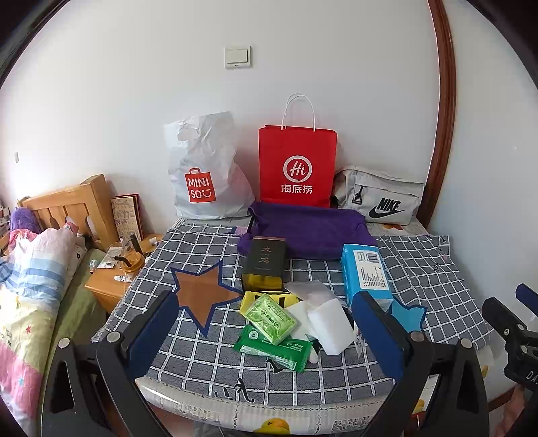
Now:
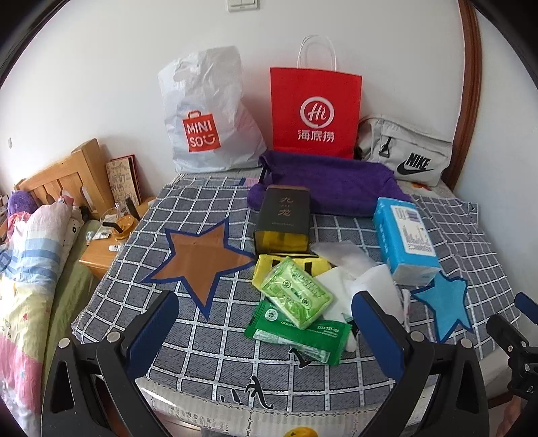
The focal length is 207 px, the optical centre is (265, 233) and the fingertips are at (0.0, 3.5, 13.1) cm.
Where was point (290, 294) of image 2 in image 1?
[265, 319]
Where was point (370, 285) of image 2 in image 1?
[324, 314]
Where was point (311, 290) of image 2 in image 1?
[280, 317]
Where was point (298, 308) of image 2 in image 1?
[271, 329]
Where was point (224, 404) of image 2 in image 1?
[217, 399]
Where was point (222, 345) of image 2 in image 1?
[217, 356]
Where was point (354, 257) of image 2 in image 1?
[318, 293]
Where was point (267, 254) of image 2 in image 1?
[251, 291]
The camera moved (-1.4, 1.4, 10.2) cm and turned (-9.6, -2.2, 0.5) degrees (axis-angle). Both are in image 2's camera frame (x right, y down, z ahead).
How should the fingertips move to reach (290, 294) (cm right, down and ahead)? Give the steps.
Match in image 1: (265, 319)
Lens distortion: small
Without the rotation = (265, 319) rotated by (9.6, 2.2, -0.5) degrees = (273, 281)
Shift in x = 273 - 290 = -17 px
Pixels from centre = 273 - 265 = 8 px
Depth = (focal length · move right - pixels from centre · move ahead) / shift = (207 · (-1.4) - 8 · 10.2) / (-17) = (-289.8 - 81.6) / (-17) = -371.4 / (-17) = 21.8 cm
Right of the camera ≈ 2.7 cm
Down from the camera ≈ 6.6 cm
Offset = (right, down, depth) - fingertips = (2.7, 6.6, 21.8) - (0.0, 3.5, 13.1) = (2.7, 3.1, 8.7) cm
Would closing now pinch that exact spot? no
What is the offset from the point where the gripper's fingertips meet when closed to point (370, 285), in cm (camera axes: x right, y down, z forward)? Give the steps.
Match in image 1: (324, 314)
Lens distortion: too large to triangulate
Depth ≈ 20.0 cm
Right of the camera ≈ 11.4 cm
Down from the camera ≈ 5.7 cm
Offset = (right, down, depth) - fingertips = (11.4, 5.7, 20.0) - (0.0, 3.5, 13.1) = (11.4, 2.2, 6.9) cm
Would closing now pinch that exact spot? no
